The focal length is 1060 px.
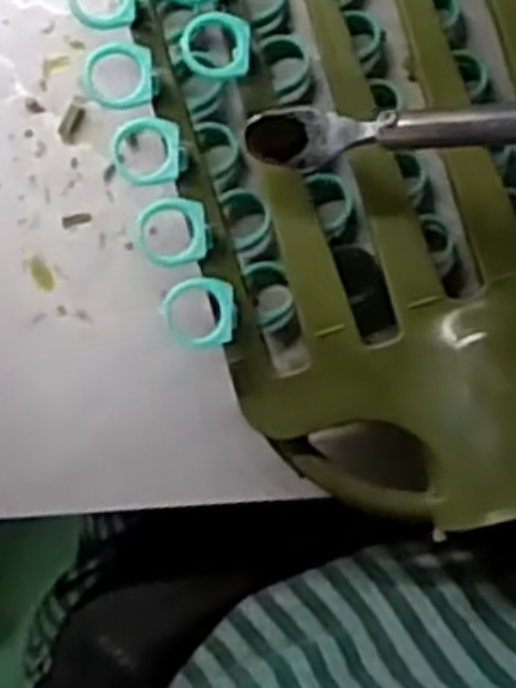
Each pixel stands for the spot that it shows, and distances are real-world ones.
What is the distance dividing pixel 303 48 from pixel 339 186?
6.5 cm

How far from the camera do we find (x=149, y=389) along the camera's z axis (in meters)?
0.477

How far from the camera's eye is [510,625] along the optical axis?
1.363 ft

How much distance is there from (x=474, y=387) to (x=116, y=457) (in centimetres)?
16.4

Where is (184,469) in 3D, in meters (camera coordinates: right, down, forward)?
(-0.031, 0.053, 0.473)

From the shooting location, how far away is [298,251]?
0.428 m

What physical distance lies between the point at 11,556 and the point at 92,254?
85.7cm

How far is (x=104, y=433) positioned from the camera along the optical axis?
47.8 centimetres

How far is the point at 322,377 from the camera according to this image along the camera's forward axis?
42.5cm

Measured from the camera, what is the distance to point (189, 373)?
1.555ft

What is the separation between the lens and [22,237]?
0.478 m

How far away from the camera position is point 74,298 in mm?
478

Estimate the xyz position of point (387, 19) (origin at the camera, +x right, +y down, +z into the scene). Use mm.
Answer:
(59, -148, 465)

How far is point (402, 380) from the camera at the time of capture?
1.368 ft

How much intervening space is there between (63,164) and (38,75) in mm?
43

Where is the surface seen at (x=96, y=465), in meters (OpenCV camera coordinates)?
(-0.070, 0.051, 0.477)
